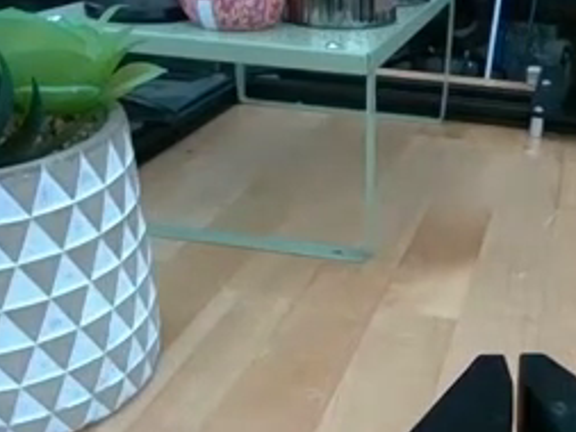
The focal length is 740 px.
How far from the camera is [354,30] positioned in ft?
1.489

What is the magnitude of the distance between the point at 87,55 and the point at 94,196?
0.054m

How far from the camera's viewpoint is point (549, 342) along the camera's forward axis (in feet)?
1.225

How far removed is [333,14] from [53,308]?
0.240 meters

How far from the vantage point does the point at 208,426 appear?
0.333 meters

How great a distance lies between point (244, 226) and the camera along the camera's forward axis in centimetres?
52.3

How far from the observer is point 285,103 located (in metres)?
0.781

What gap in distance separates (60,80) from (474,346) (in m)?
0.227

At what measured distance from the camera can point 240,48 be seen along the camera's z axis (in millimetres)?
429

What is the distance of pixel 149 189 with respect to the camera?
0.589m

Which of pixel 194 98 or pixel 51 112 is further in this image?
pixel 194 98

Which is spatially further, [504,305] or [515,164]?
[515,164]

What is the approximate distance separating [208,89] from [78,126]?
461 millimetres

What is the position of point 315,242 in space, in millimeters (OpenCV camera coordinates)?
(20, 18, 496)

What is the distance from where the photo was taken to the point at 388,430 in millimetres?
319

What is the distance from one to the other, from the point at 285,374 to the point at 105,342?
0.278 ft

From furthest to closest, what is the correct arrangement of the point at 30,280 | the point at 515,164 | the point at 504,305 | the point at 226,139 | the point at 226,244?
the point at 226,139 → the point at 515,164 → the point at 226,244 → the point at 504,305 → the point at 30,280

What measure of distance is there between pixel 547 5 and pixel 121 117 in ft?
1.574

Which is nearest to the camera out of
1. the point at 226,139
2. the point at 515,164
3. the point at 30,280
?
the point at 30,280

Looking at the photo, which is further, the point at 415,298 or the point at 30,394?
the point at 415,298

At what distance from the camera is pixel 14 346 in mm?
308

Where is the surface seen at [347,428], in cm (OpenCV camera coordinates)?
(2.6, 9.4, 32.3)

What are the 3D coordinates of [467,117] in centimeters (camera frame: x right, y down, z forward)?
(18.1, -10.0, 72.9)
